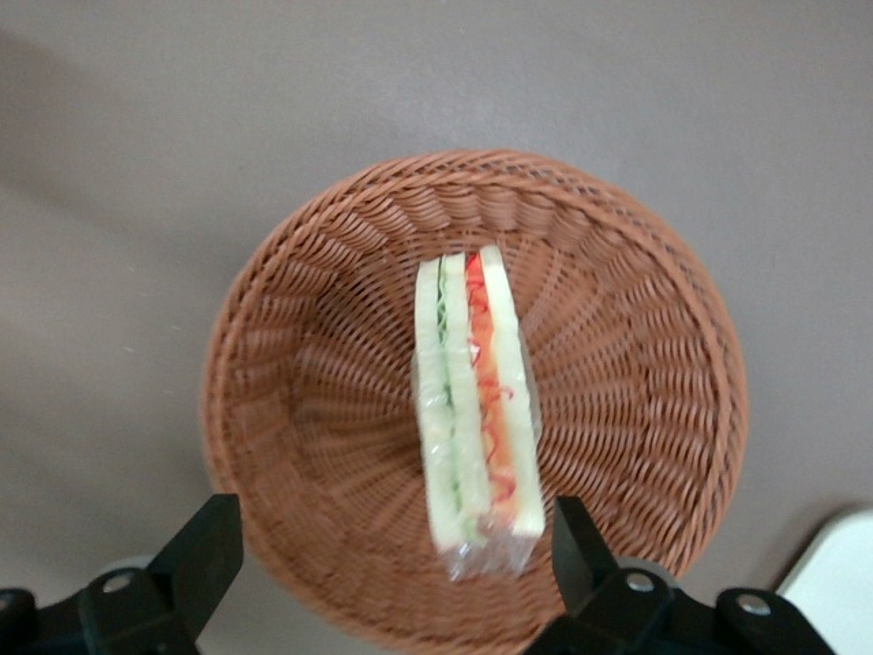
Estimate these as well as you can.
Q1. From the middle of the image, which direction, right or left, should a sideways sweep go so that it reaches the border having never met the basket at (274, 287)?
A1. right

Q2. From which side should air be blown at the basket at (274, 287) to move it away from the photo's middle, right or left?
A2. right

